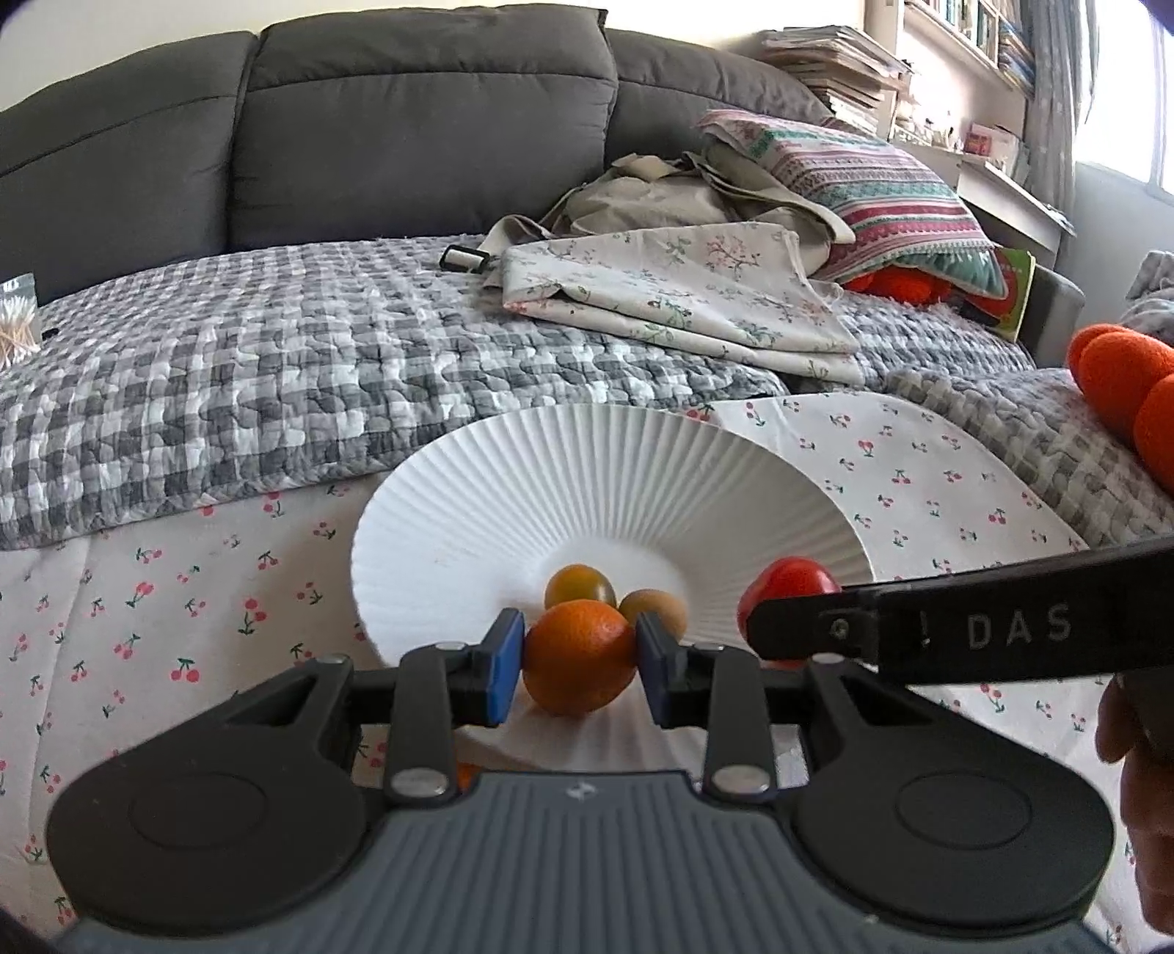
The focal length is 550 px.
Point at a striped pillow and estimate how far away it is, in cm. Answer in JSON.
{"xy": [907, 220], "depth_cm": 50.7}
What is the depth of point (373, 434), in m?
0.291
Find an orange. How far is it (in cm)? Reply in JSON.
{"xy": [580, 650], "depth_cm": 14.1}
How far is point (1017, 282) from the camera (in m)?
0.581
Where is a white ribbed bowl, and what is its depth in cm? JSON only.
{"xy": [666, 501], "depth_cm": 27.6}
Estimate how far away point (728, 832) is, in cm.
5.0
